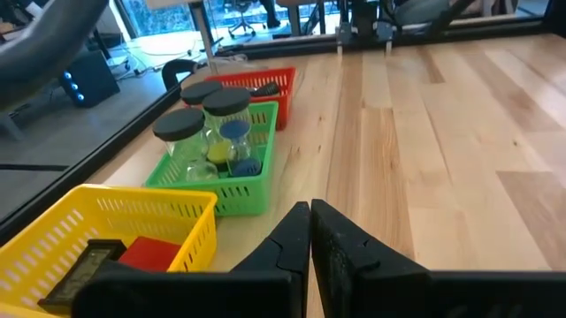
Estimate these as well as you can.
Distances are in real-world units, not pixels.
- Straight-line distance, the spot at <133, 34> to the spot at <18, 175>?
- 313.6 centimeters.
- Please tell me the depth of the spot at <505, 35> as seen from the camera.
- 58.1 centimeters.
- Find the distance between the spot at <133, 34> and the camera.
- 448.5 centimeters.
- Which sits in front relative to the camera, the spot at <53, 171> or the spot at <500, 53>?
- The spot at <500, 53>.
